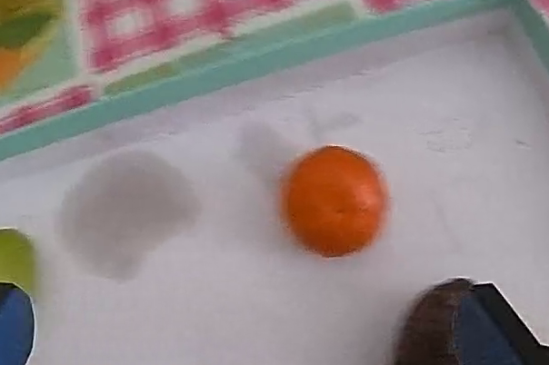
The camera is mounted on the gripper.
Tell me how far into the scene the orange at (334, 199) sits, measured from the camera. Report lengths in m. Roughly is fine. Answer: Close to 0.17 meters.
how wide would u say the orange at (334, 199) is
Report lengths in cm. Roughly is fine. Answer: It measures about 3 centimeters.
